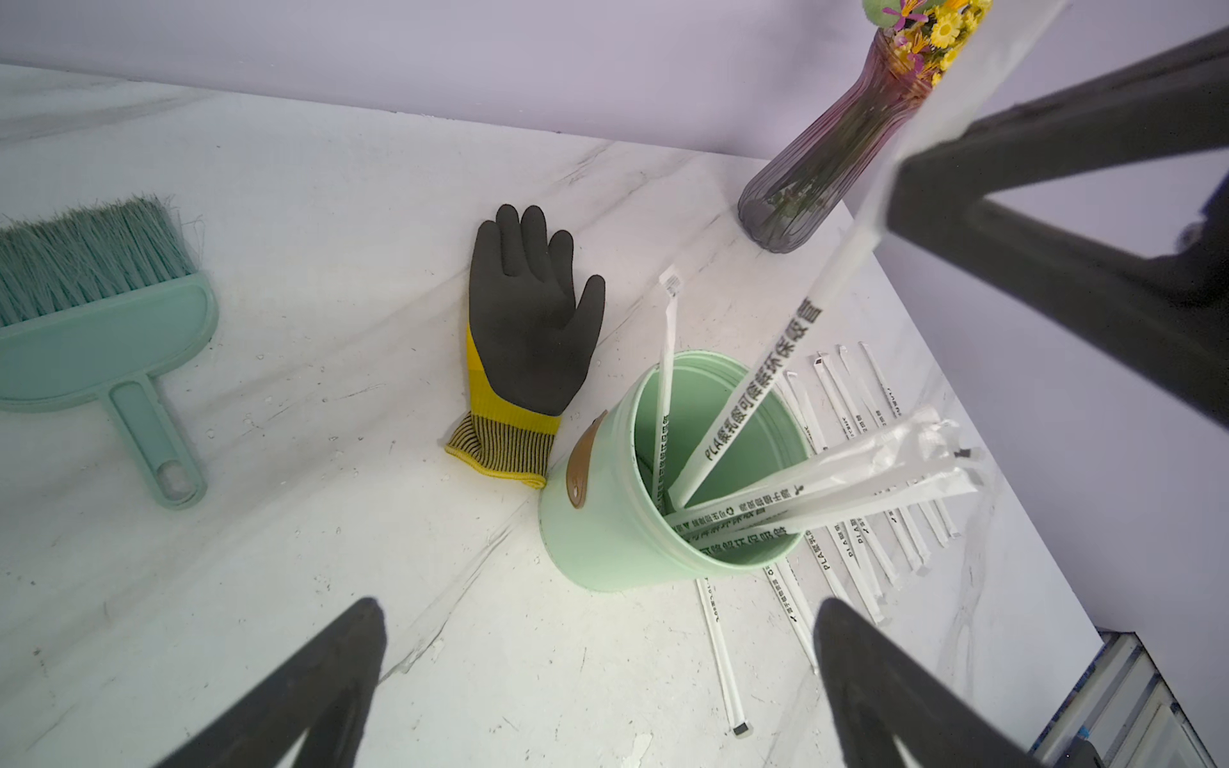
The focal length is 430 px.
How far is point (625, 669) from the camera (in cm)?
29.7
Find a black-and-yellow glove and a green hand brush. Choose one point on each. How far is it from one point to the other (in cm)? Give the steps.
Black-and-yellow glove: pixel (531, 342), depth ≈ 35.3 cm
Green hand brush: pixel (109, 308), depth ≈ 25.7 cm
Gap in the image plane ≈ 23.7 cm
Depth gap = 35.3 − 25.7 = 9.6 cm
Distance = √(gap in the image plane² + depth gap²) = √(23.7² + 9.6²) = 25.6 cm
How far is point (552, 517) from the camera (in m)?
0.294
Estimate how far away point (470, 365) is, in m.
0.328
